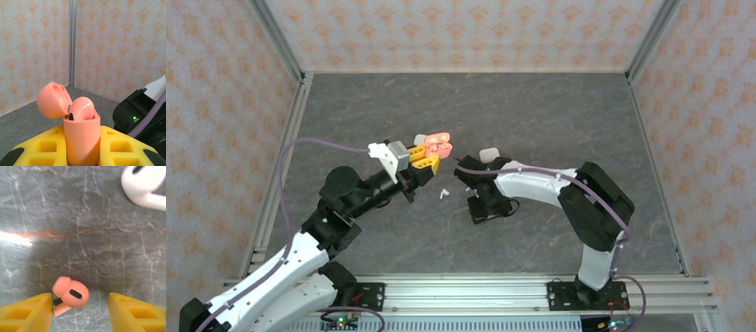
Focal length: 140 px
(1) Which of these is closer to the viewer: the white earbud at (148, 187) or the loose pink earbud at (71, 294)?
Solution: white earbud
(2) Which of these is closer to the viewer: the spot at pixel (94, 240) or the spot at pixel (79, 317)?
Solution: spot at pixel (94, 240)
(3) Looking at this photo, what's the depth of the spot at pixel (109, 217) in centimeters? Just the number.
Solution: 7.0
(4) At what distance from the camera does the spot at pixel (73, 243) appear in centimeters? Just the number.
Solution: 7.6
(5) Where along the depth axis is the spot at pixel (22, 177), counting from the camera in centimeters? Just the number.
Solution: 6.2
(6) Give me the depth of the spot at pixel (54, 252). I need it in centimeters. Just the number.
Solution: 7.8
